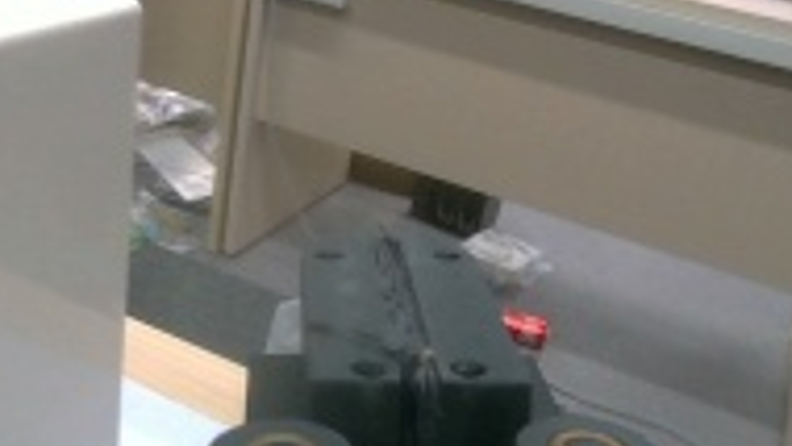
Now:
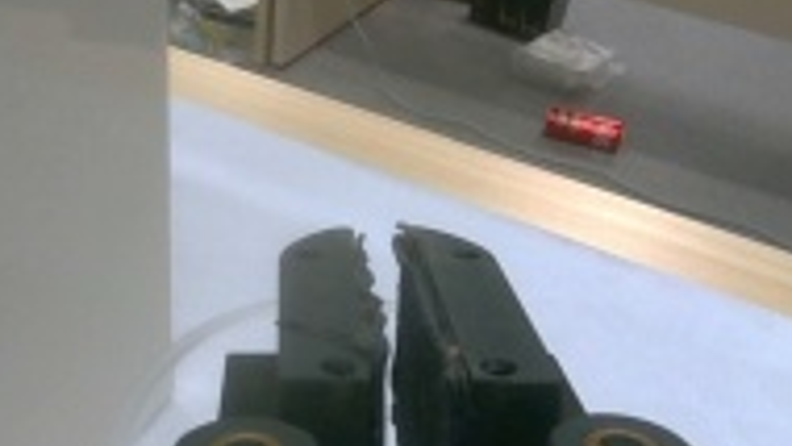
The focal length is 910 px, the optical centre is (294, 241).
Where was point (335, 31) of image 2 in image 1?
[284, 222]
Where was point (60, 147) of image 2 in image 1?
out of view
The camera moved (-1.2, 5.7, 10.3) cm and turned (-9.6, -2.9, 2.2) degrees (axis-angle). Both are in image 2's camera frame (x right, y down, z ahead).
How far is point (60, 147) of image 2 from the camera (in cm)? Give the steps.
Match in image 1: out of view, so can't triangulate
Depth by eye ≈ 17.4 cm
